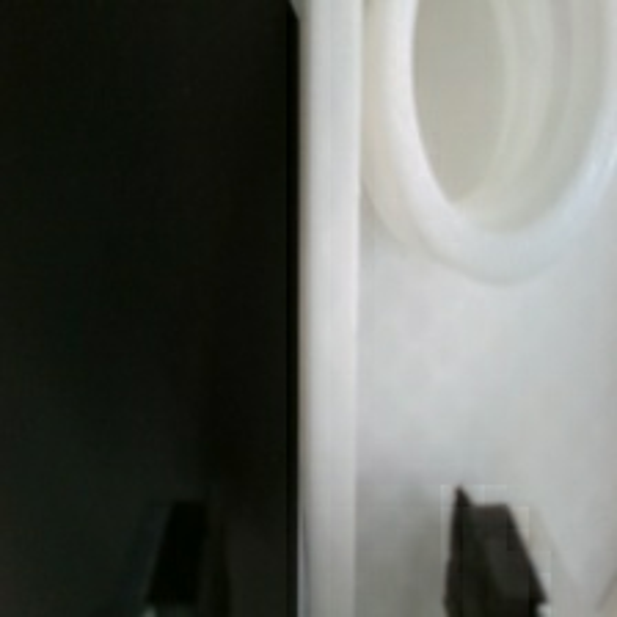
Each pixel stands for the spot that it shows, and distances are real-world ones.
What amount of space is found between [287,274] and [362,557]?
0.124ft

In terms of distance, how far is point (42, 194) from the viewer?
0.283ft

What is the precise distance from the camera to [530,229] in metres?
0.061

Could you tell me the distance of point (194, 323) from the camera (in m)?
0.090

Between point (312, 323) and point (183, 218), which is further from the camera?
point (183, 218)

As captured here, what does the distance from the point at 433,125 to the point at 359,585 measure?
0.056 metres

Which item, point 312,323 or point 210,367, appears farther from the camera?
point 210,367

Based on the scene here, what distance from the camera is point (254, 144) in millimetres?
87

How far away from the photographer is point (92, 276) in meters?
0.088

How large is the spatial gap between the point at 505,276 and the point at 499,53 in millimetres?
37

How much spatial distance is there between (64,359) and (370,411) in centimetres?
6.3

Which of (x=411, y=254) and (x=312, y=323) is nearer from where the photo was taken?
(x=312, y=323)

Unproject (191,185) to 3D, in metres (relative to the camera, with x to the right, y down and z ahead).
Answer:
(-0.024, -0.013, 0.087)

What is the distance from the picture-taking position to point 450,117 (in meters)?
0.086

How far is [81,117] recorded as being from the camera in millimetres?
85

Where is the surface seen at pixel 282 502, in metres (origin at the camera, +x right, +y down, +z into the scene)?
(-0.007, 0.024, 0.094)

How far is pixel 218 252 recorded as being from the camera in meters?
0.089

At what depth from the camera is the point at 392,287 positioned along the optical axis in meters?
0.089

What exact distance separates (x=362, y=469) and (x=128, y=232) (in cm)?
5.5

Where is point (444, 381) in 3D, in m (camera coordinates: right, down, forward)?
(0.028, 0.009, 0.091)
